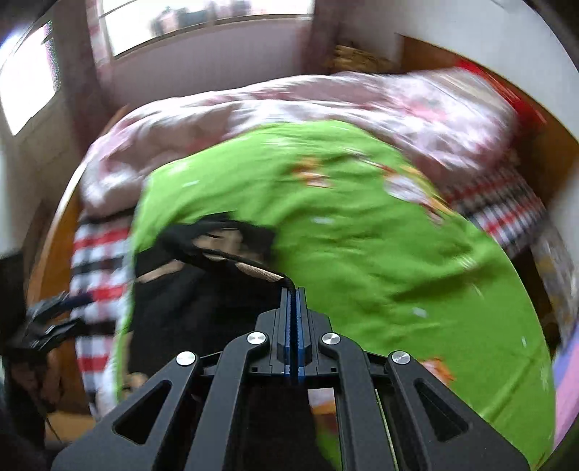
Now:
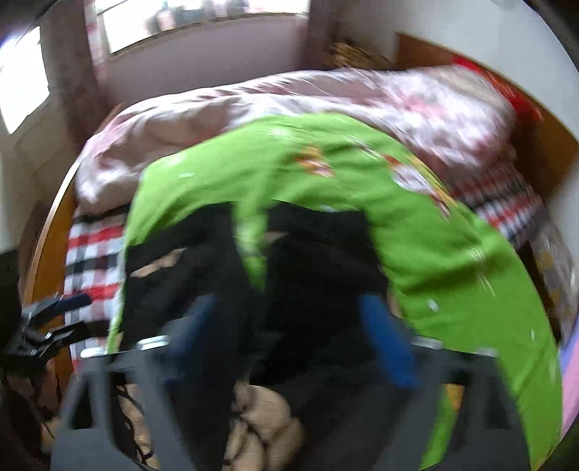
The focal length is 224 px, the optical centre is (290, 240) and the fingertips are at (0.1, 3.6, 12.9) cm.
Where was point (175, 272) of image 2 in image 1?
[180, 277]
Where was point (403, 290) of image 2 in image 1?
[390, 298]
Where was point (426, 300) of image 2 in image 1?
[412, 307]
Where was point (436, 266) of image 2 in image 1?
[424, 274]
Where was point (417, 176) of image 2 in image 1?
[411, 186]
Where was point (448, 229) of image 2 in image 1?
[439, 238]
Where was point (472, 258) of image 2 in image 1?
[462, 267]
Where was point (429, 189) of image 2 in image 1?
[423, 198]
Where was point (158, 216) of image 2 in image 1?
[164, 222]
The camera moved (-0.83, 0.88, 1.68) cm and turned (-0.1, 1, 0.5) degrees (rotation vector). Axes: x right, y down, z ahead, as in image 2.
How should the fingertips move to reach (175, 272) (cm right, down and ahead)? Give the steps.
Match in image 1: (180, 277)
Lens distortion: too large to triangulate
Depth ~ 19.3 cm
Right of the camera ~ -11.0 cm
Down from the camera ~ 3.1 cm
From the fingertips = (right, down, depth) - fingertips = (-11.0, 3.1, 19.3) - (0.1, 3.6, 12.9) = (-11.1, -0.5, 6.4) cm
Is that point where the fingertips would close? no
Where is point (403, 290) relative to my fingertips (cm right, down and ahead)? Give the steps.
Match in image 1: (390, 298)
Lens distortion: too large to triangulate
Depth ~ 18.6 cm
Right of the camera ~ 10.6 cm
Down from the camera ~ 4.7 cm
From the fingertips = (right, down, depth) - fingertips = (10.6, 4.7, 18.6) - (0.1, 3.6, 12.9) = (10.5, 1.1, 5.7) cm
Is that point where the fingertips would close? no
